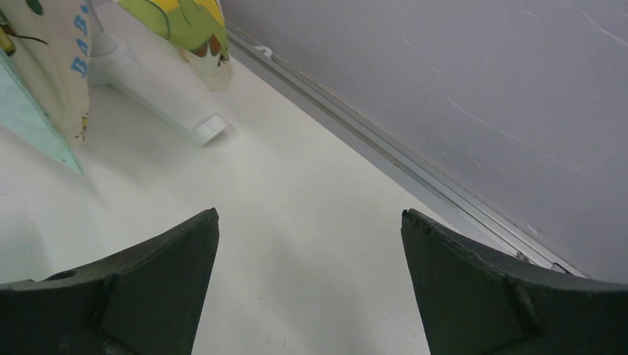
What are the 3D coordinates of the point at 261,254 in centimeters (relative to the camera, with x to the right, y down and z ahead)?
(-3.8, 5.8, 24.2)

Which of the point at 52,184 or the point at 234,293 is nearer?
the point at 234,293

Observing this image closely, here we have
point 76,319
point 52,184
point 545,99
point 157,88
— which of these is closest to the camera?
point 76,319

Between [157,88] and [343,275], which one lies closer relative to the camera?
[343,275]

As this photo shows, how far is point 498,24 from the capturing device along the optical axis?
0.242 m

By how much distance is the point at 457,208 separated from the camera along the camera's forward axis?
0.286 meters

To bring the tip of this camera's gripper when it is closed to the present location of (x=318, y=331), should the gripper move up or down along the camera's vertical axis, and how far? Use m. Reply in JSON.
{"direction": "down", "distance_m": 0.085}

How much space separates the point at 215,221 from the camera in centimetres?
14.4

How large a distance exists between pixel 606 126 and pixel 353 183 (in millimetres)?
188

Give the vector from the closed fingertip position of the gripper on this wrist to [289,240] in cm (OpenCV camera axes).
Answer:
(-1.6, 3.2, 10.1)

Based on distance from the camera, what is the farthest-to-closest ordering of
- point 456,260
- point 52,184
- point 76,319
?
point 52,184 > point 456,260 > point 76,319

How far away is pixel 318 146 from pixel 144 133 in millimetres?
170

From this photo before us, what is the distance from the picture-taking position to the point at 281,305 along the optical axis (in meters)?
0.221

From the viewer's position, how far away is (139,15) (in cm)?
11.7

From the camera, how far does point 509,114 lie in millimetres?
272

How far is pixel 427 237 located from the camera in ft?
0.381

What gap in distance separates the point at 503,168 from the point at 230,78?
262 mm

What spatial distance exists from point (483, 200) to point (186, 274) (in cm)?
31.3

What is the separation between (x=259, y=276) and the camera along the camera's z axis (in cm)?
23.2

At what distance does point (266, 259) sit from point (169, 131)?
16.9cm

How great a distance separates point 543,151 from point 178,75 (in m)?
0.376

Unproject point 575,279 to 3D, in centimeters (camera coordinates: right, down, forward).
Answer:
(5.7, 2.2, 6.9)

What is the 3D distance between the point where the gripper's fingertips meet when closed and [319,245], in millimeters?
106

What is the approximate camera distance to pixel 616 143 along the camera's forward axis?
22.8cm

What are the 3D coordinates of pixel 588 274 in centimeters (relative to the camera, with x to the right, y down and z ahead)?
(25.2, 8.7, 29.0)

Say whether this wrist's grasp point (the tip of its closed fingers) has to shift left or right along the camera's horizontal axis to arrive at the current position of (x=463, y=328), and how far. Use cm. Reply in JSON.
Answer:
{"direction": "right", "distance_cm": 4.4}
